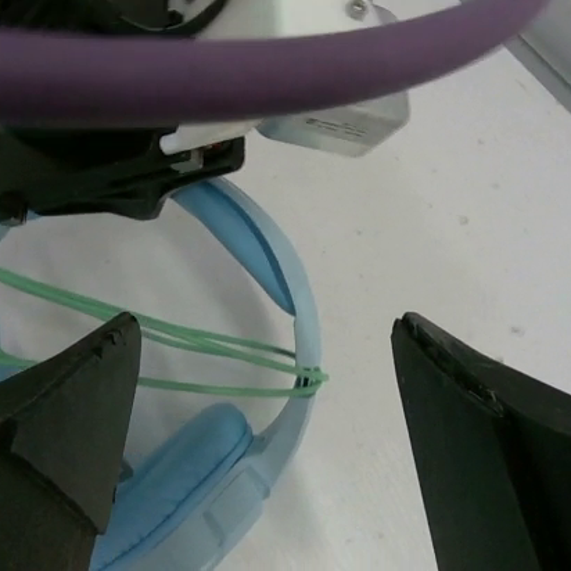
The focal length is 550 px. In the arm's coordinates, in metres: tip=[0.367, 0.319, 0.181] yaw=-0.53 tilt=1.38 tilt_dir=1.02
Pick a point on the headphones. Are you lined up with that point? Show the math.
Headphones: at (240, 460)
Spot straight below the gripper: (243, 415)
Offset right in the picture ≈ -0.001 m
Offset up in the picture ≈ -0.019 m
Picture right, in the arm's axes = (cos(yaw), sin(yaw)) = (cos(-0.53), sin(-0.53)) = (0.863, -0.506)
Picture up, in the arm's axes = (-sin(yaw), cos(yaw)) = (0.506, 0.863)
Move = offset right × picture right + offset up × picture up = -0.001 × (0.863, -0.506) + (-0.019) × (0.506, 0.863) = (-0.010, -0.016) m
Goal = tip + move = (0.367, 0.319) + (-0.010, -0.016) = (0.357, 0.303) m
Length of the move = √((-0.010)² + (-0.016)²) = 0.019 m
Lined up (within 0.02 m)? 0.019 < 0.02, so yes
